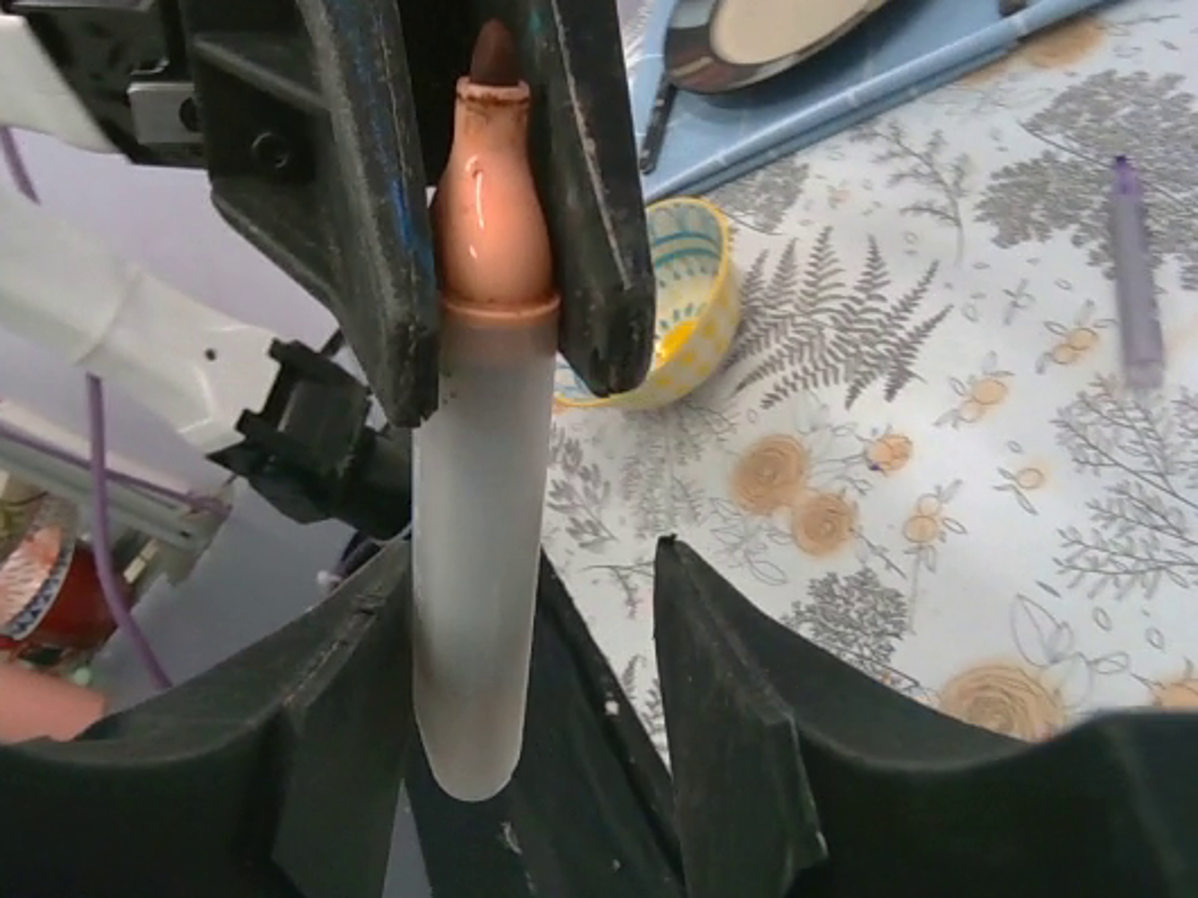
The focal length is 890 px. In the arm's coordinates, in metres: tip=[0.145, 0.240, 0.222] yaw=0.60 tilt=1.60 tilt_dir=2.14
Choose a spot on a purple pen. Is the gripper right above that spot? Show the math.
Purple pen: at (1142, 338)
Spot straight below the gripper: (1026, 854)
Offset right in the picture ≈ 0.098 m
Offset up in the picture ≈ 0.144 m
Picture right, in the arm's axes = (cos(yaw), sin(yaw)) = (cos(0.60), sin(0.60)) = (0.825, 0.565)
Picture up, in the arm's axes = (-sin(yaw), cos(yaw)) = (-0.565, 0.825)
Move = offset right × picture right + offset up × picture up = 0.098 × (0.825, 0.565) + 0.144 × (-0.565, 0.825) = (-0.001, 0.174) m
Target = tip + move = (0.145, 0.240) + (-0.001, 0.174) = (0.144, 0.414) m
Length of the move = √((-0.001)² + 0.174²) = 0.174 m
Lined up (within 0.02 m)? 0.174 ≥ 0.02, so no
